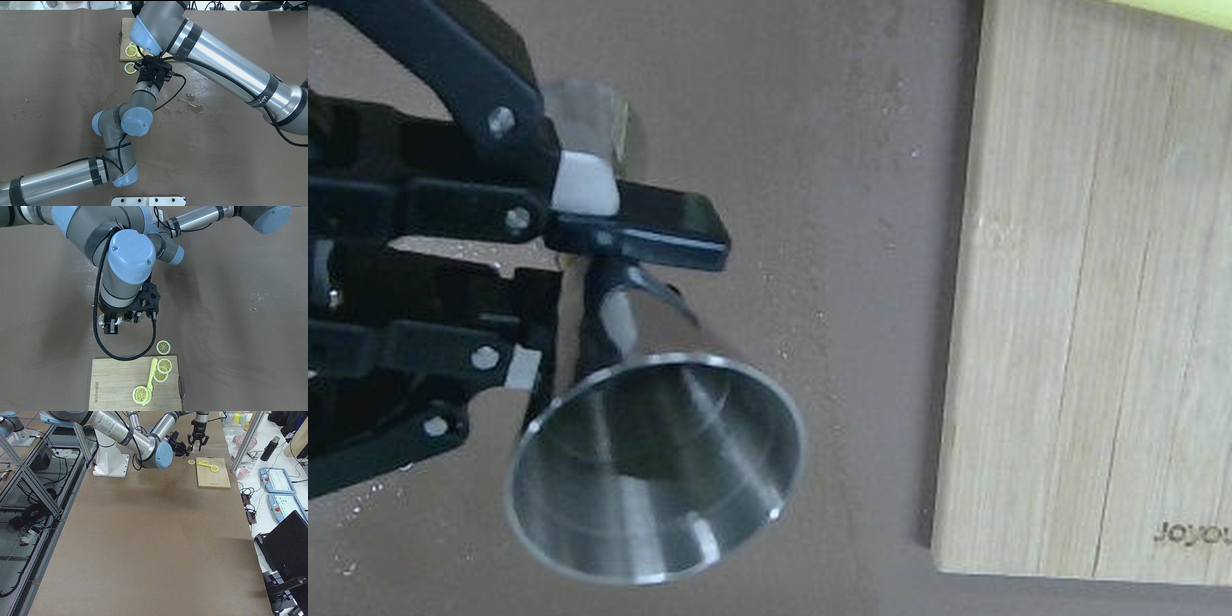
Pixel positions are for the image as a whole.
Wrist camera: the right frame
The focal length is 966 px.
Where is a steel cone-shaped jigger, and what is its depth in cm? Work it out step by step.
Pixel: (655, 463)
Opposite edges: (626, 583), (698, 317)
Apparent span = √((698 - 626)² + (583 - 317)²) = 276 px
Real span ≈ 4.9 cm
Distance = focal length × real span / apparent span = 966 × 4.9 / 276 = 17.2 cm
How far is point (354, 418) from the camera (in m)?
0.205
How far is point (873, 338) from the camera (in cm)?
38.5
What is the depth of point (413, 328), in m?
0.189
